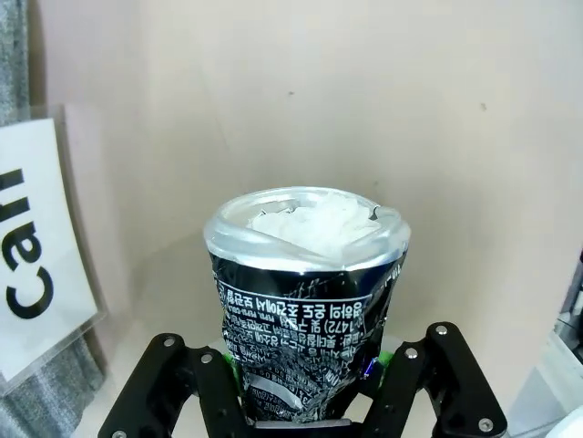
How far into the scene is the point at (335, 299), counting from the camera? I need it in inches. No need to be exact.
About 3 inches

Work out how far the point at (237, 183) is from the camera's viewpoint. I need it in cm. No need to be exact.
About 14 centimeters

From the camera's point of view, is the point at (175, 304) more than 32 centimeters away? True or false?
False

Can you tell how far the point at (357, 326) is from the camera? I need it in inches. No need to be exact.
About 3 inches

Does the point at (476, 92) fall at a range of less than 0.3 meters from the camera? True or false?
True

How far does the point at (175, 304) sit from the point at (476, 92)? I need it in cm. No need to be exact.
About 18 centimeters

